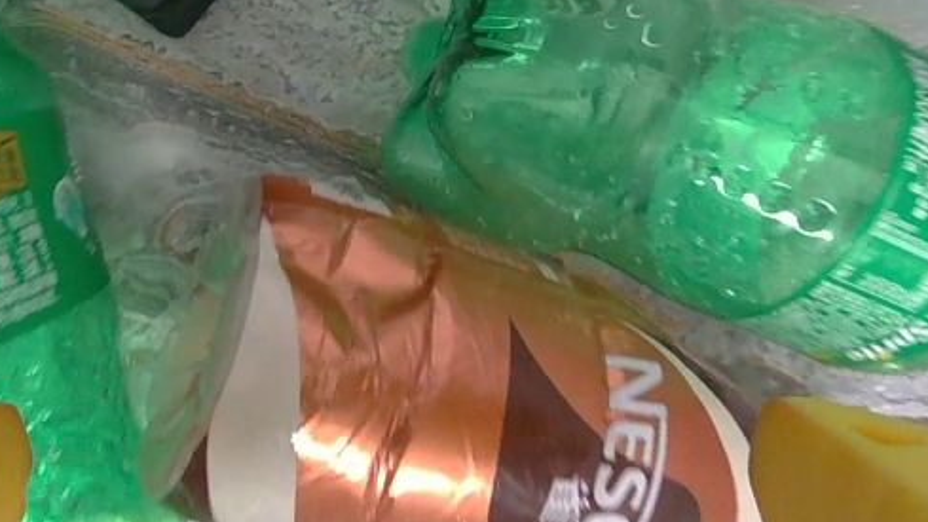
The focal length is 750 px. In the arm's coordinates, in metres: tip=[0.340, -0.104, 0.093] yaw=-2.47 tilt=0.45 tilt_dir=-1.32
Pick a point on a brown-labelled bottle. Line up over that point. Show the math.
Brown-labelled bottle: at (482, 428)
Spot straight below the gripper: (372, 417)
Gap right in the image ≈ 0.017 m
Gap up in the image ≈ -0.004 m
Image right, in the arm's axes = (cos(yaw), sin(yaw)) = (cos(-2.47), sin(-2.47)) = (-0.783, -0.622)
Image up, in the arm's axes = (-sin(yaw), cos(yaw)) = (0.622, -0.783)
Move = gap right × image right + gap up × image up = 0.017 × (-0.783, -0.622) + (-0.004) × (0.622, -0.783) = (-0.016, -0.007) m
Target = tip + move = (0.340, -0.104) + (-0.016, -0.007) = (0.324, -0.111) m
Length of the move = √((-0.016)² + (-0.007)²) = 0.017 m
Lined up before moving (within 0.02 m)? 0.017 < 0.02, so yes
